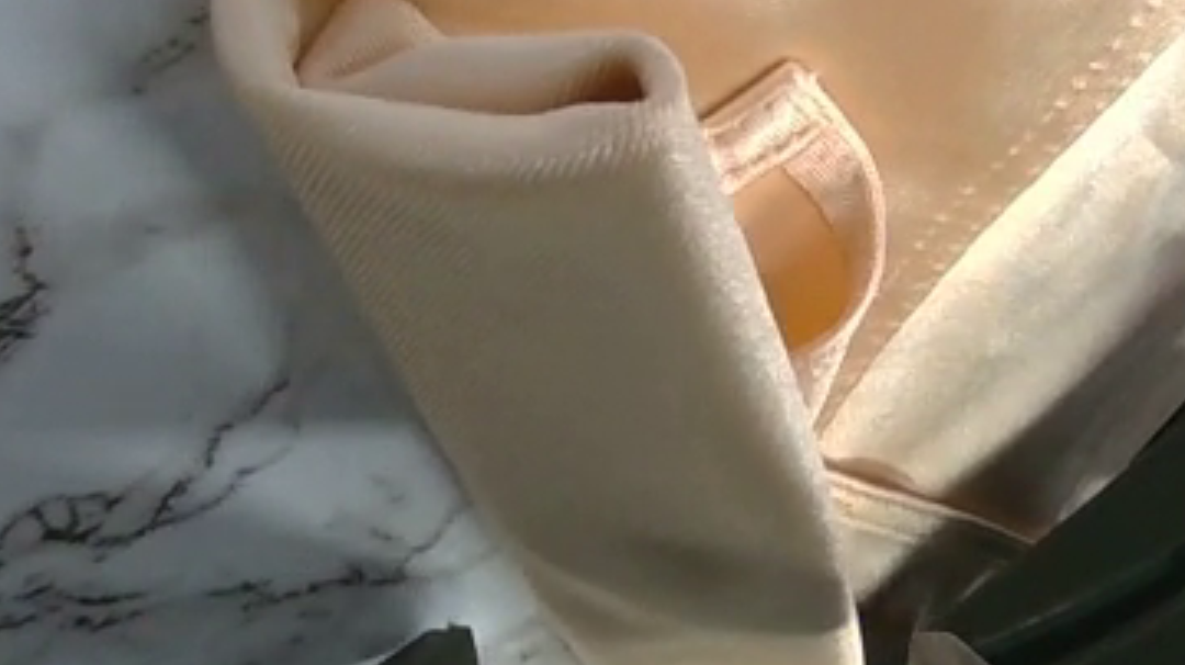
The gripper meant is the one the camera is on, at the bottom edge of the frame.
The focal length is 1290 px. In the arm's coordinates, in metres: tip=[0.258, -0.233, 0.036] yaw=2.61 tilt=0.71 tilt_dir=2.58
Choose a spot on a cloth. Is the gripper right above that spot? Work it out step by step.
Cloth: pixel (804, 123)
Going straight down, the gripper lands at: (657, 630)
Gap right in the picture: about 0.035 m
Gap up in the picture: about 0.046 m
Picture right, in the arm's axes = (cos(yaw), sin(yaw)) = (cos(2.61), sin(2.61)) = (-0.862, 0.507)
Picture up, in the arm's axes = (-sin(yaw), cos(yaw)) = (-0.507, -0.862)
Move = gap right * picture right + gap up * picture up = 0.035 * (-0.862, 0.507) + 0.046 * (-0.507, -0.862) = (-0.053, -0.022) m
Goal = tip + move = (0.258, -0.233) + (-0.053, -0.022) = (0.205, -0.255) m
Distance to move = sqrt((-0.053)^2 + (-0.022)^2) = 0.057 m
Lined up (within 0.02 m)? 0.057 >= 0.02, so no
